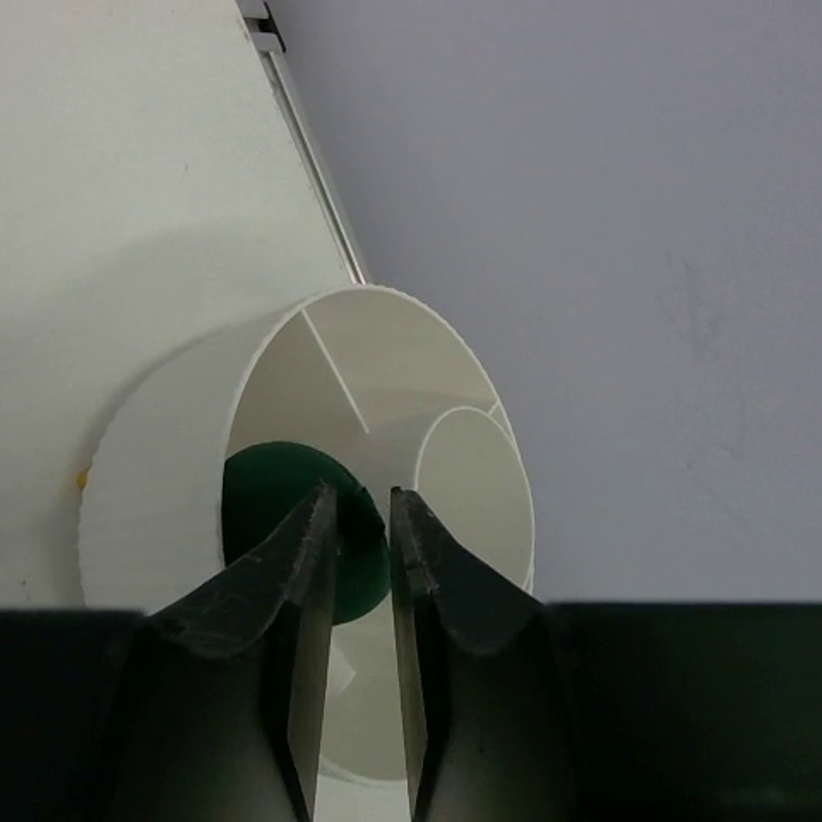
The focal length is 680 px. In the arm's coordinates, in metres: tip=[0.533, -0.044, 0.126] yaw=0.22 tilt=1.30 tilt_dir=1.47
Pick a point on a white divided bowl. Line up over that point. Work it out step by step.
White divided bowl: pixel (322, 377)
Where the gripper would land: (98, 541)
Gap right in the picture ≈ 0.022 m
Gap up in the picture ≈ 0.044 m
Picture right, in the arm's axes = (cos(yaw), sin(yaw)) = (cos(0.22), sin(0.22)) = (0.976, 0.218)
Picture up, in the arm's axes = (-sin(yaw), cos(yaw)) = (-0.218, 0.976)
Move = gap right × picture right + gap up × picture up = 0.022 × (0.976, 0.218) + 0.044 × (-0.218, 0.976) = (0.012, 0.048) m
New position = tip + move = (0.533, -0.044) + (0.012, 0.048) = (0.545, 0.004) m
Distance to move = √(0.012² + 0.048²) = 0.049 m
Lined up to begin with (within 0.02 m)? 0.049 ≥ 0.02, so no
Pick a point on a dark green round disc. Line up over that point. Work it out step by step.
Dark green round disc: pixel (269, 478)
Where the gripper would land: (98, 541)
Gap right in the picture ≈ -0.004 m
Gap up in the picture ≈ 0.008 m
Picture right, in the arm's axes = (cos(yaw), sin(yaw)) = (cos(0.22), sin(0.22)) = (0.976, 0.218)
Picture up, in the arm's axes = (-sin(yaw), cos(yaw)) = (-0.218, 0.976)
Move = gap right × picture right + gap up × picture up = -0.004 × (0.976, 0.218) + 0.008 × (-0.218, 0.976) = (-0.006, 0.007) m
New position = tip + move = (0.533, -0.044) + (-0.006, 0.007) = (0.527, -0.037) m
Distance to move = √((-0.006)² + 0.007²) = 0.009 m
Lined up to begin with (within 0.02 m)? 0.009 < 0.02, so yes
